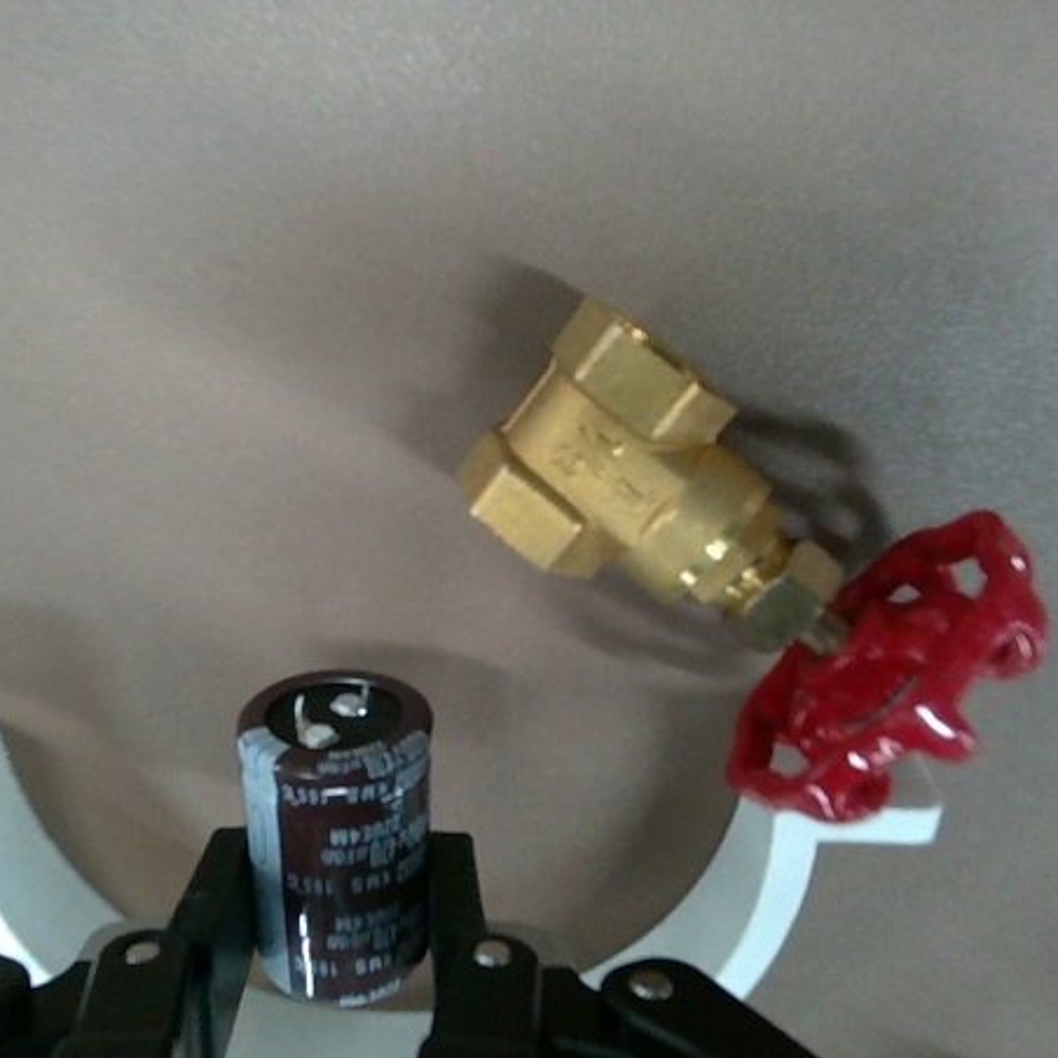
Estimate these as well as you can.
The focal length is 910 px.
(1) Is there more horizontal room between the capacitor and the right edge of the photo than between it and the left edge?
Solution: yes
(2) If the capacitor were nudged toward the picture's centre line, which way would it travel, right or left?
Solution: right
